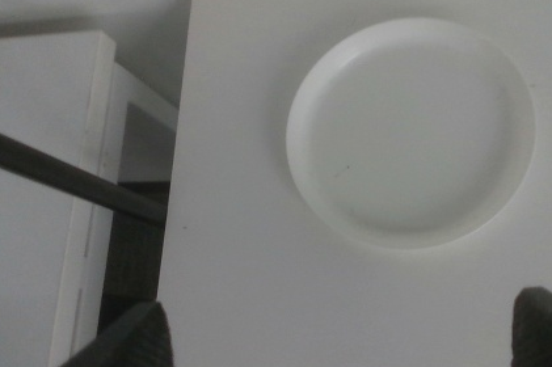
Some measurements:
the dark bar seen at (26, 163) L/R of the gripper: left
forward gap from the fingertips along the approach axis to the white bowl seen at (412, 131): 13.5 inches
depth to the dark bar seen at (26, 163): 13.6 inches
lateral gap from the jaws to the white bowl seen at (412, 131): 2.5 inches to the right
